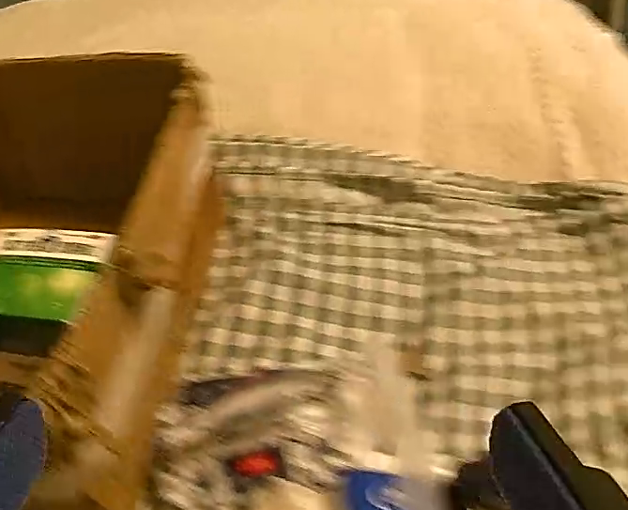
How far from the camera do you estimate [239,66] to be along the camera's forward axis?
533 millimetres

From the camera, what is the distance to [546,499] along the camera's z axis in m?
0.09

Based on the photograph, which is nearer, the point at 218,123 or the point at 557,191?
the point at 557,191

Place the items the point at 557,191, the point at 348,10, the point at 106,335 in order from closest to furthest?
the point at 106,335, the point at 557,191, the point at 348,10

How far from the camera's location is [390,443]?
30.5cm

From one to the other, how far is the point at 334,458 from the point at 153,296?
0.422ft

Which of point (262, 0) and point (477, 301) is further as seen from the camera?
point (262, 0)

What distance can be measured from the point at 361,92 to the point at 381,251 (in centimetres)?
16.5

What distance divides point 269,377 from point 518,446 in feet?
0.72

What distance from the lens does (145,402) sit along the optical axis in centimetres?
27.3

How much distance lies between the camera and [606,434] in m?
0.30

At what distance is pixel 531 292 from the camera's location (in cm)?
38.8

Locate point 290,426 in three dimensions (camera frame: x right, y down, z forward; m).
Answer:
(-0.012, 0.092, 0.302)

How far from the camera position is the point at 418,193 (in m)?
0.44

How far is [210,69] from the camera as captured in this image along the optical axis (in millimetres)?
531

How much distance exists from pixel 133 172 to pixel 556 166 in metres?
0.34

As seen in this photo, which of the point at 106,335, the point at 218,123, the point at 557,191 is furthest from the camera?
the point at 218,123

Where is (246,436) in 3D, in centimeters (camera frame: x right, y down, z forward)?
(-3.6, 9.9, 30.2)

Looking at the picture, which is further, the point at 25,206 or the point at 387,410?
the point at 25,206

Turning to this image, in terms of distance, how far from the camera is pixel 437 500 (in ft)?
0.89

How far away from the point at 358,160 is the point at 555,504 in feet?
1.30

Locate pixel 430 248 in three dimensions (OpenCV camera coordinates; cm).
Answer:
(8.6, -0.5, 42.2)

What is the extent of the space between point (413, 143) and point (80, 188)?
0.911 feet
